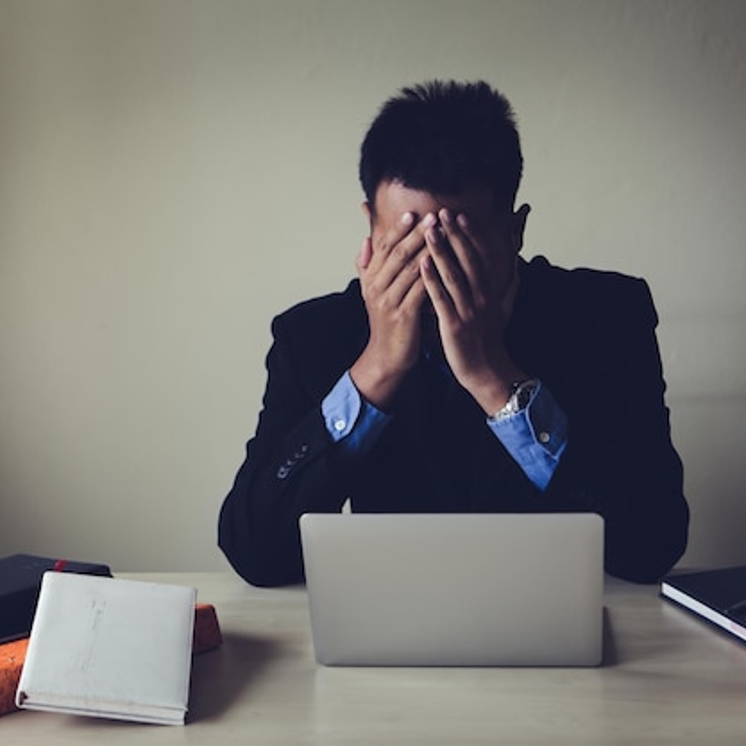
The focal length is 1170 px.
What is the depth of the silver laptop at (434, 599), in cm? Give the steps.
Edges: (305, 588), (604, 588)
True size ≈ 31.5 cm
Apparent size = 604 - 305 = 299 px
Distance = focal length · true size / apparent size = 1170 · 31.5 / 299 = 123.3 cm
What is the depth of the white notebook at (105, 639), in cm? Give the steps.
Edges: (29, 637), (193, 655)
True size ≈ 17.0 cm
Apparent size = √((193 - 29)² + (655 - 637)²) = 165 px
Distance = focal length · true size / apparent size = 1170 · 17.0 / 165 = 120.5 cm
